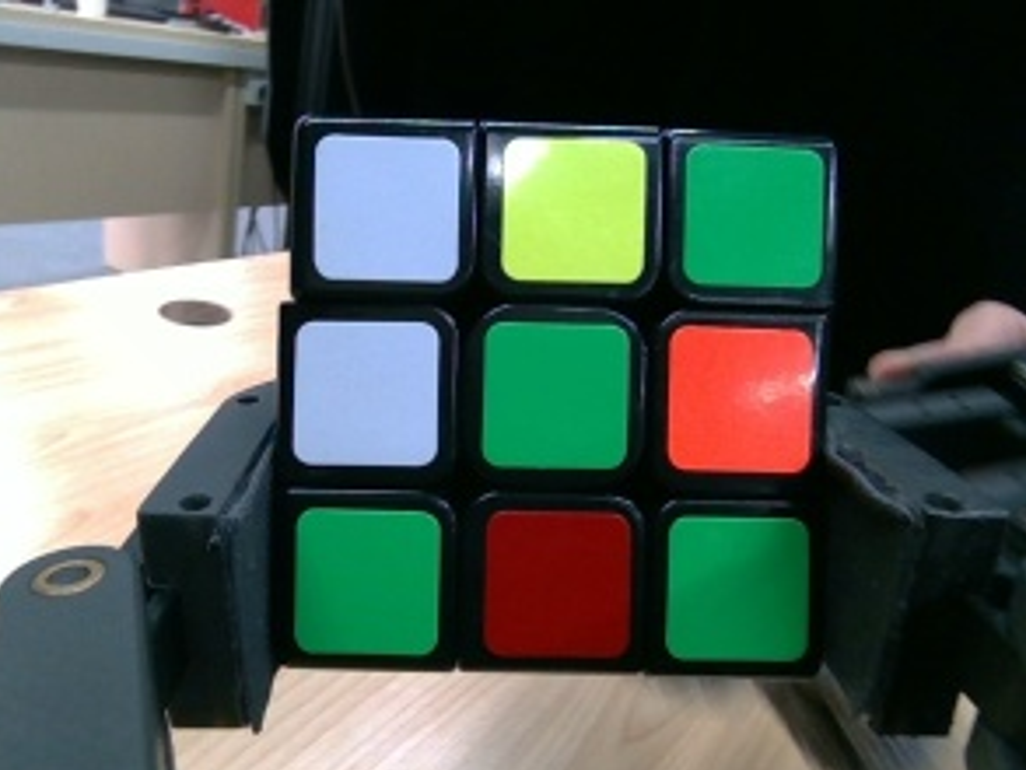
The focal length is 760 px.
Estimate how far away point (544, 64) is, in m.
1.287
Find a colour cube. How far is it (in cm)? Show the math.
Position in the image: (548, 467)
Edges: (280, 389), (819, 407)
Apparent size = sqrt((819 - 280)^2 + (407 - 389)^2) = 539 px
Actual size: about 6.1 cm
Depth = focal length * actual size / apparent size = 760 * 6.1 / 539 = 8.6 cm
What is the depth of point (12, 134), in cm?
151.4
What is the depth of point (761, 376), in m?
0.085
